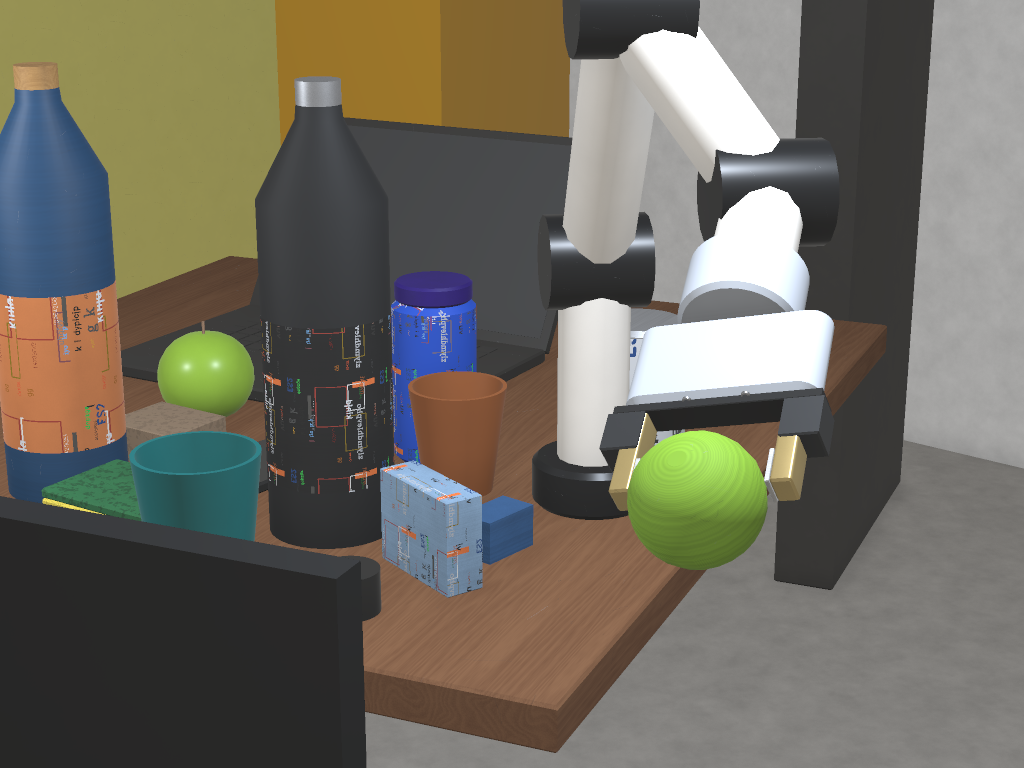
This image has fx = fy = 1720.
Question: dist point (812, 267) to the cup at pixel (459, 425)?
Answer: 6.4 feet

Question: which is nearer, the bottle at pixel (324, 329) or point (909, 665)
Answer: the bottle at pixel (324, 329)

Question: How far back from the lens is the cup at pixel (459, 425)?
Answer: 4.0 feet

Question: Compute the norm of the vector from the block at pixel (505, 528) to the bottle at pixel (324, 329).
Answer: 0.6 feet

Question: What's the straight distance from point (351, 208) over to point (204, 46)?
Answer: 11.3 feet

